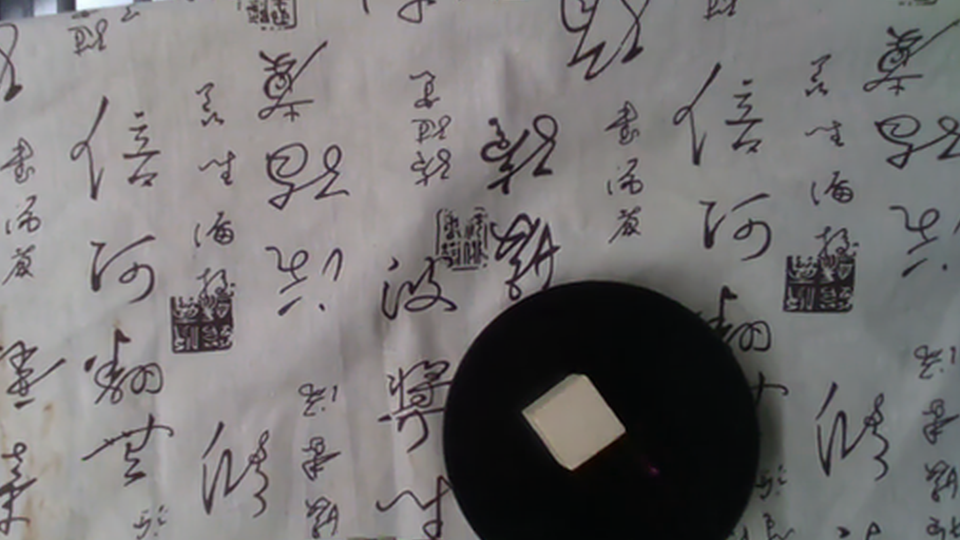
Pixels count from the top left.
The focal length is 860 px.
Test: the block at (576,426) width greater than 2 inches?
[A] No [B] Yes
A
